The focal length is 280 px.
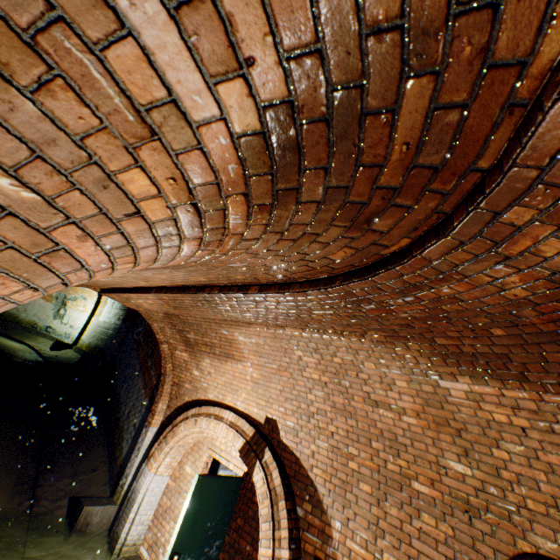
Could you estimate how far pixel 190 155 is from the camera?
853 millimetres

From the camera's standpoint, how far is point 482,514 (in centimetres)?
262

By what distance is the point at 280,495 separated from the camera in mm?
3941

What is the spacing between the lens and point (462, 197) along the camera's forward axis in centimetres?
109

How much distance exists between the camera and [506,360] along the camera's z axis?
206 cm

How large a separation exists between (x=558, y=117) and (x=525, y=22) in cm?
23

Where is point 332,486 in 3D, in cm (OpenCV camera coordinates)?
(70, 278, 378)

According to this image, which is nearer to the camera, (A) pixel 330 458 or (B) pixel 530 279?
(B) pixel 530 279

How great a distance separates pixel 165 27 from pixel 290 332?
3.33 meters

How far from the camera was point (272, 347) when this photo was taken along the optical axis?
4215mm

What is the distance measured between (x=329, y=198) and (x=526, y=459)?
9.31 ft

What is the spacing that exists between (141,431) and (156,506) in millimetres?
1887

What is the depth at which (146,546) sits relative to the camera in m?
5.47

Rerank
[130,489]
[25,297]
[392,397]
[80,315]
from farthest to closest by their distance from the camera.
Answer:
[80,315]
[130,489]
[392,397]
[25,297]

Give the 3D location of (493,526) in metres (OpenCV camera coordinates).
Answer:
(1.95, 2.25, 2.55)

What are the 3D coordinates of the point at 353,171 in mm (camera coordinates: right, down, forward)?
(266, -392, 1009)

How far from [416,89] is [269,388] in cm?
458

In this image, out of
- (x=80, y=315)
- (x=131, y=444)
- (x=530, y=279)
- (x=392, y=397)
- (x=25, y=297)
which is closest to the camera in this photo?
(x=25, y=297)

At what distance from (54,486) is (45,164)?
8.55 meters

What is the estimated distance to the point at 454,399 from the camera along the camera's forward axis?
2.62 meters

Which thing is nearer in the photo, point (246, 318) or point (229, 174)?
point (229, 174)

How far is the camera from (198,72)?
2.23 feet

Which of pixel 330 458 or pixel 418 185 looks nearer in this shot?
pixel 418 185
